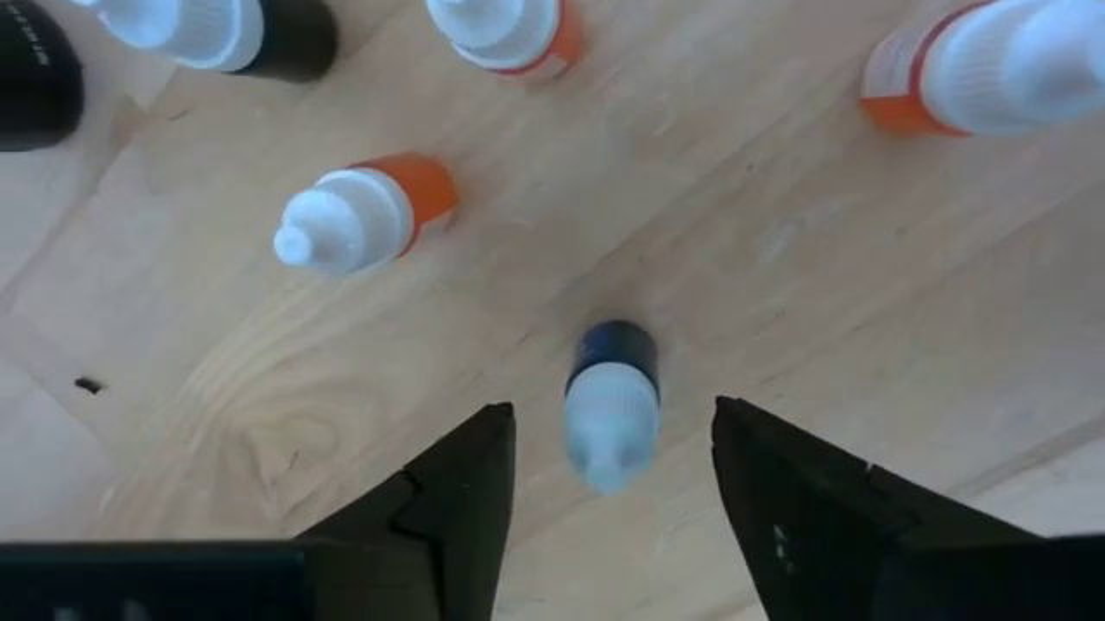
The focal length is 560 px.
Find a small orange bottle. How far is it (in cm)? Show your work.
Location: (377, 206)
Edge pixels: (348, 168), (380, 264)
Span in pixels = sqrt((380 - 348)^2 + (264 - 168)^2) = 101 px
Real span: about 1.7 cm
Distance = focal length * real span / span in pixels = 560 * 1.7 / 101 = 9.4 cm
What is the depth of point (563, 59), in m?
0.104
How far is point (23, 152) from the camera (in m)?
0.138
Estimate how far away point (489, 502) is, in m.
0.083
